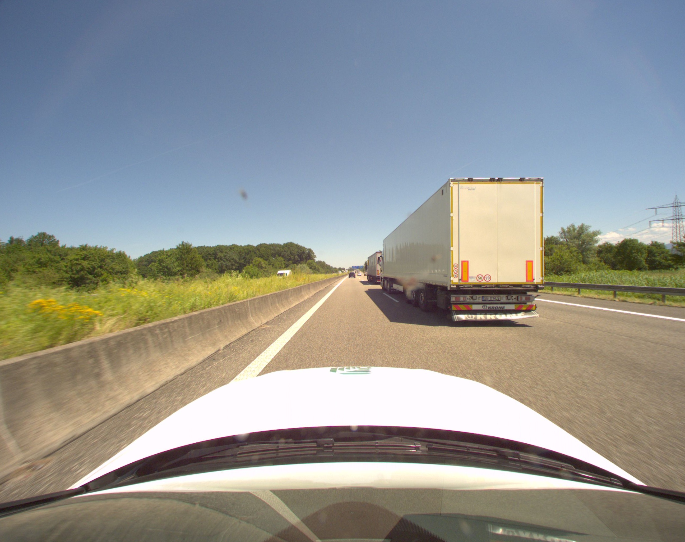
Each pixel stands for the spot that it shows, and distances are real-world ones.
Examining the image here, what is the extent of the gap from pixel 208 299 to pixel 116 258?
57906 millimetres

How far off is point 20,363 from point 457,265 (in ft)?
23.3

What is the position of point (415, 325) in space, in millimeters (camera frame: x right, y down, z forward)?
(1925, 1556, 7266)

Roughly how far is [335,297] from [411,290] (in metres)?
5.68

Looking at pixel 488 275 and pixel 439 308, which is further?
pixel 439 308

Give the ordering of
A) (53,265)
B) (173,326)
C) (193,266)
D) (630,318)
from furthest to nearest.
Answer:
(193,266)
(53,265)
(630,318)
(173,326)

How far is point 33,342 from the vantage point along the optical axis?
2.58 metres

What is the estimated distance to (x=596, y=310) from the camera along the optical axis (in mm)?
9620

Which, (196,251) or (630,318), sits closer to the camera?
(630,318)

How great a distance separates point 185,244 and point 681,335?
7719 cm

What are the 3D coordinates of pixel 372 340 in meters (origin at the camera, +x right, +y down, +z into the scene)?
(0.57, 1.57, 5.71)

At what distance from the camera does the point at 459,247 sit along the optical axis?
631 cm

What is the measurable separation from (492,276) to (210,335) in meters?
6.40

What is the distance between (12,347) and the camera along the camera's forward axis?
8.51ft

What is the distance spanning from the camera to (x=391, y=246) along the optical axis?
16.4 m

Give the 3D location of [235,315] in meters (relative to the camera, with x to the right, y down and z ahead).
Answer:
(-2.76, 1.11, 6.31)

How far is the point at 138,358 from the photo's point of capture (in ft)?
11.1

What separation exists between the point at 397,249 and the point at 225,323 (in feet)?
34.7

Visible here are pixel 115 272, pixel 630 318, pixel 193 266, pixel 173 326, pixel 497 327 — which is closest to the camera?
pixel 173 326

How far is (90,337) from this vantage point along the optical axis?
2925 millimetres

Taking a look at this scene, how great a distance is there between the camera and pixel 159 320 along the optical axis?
13.8 feet

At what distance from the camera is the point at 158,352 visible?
375cm

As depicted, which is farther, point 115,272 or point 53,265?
point 115,272
